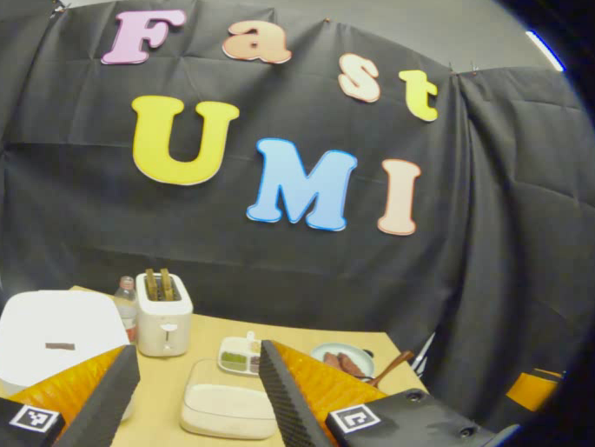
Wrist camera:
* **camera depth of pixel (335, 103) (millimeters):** 968
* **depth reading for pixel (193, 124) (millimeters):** 850
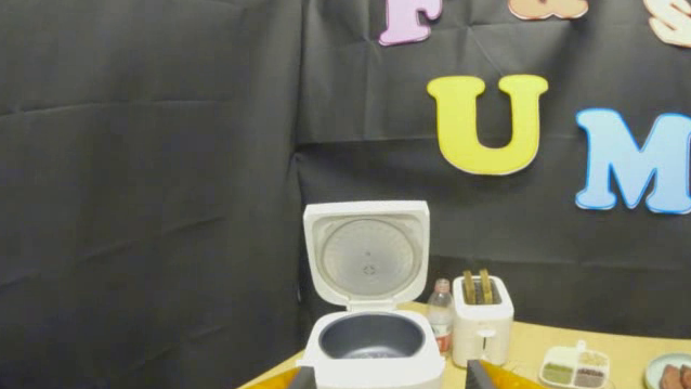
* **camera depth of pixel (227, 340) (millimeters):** 1081
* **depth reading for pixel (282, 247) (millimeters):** 1319
